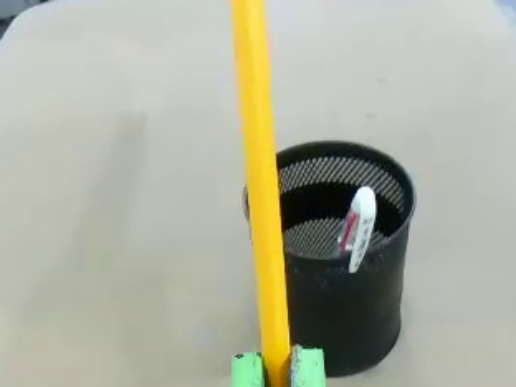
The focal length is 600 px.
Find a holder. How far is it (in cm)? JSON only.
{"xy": [331, 280], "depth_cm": 26.1}
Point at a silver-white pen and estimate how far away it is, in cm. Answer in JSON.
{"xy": [359, 227], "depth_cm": 22.2}
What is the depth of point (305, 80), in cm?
52.2
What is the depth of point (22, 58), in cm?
61.5
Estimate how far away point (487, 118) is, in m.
0.465
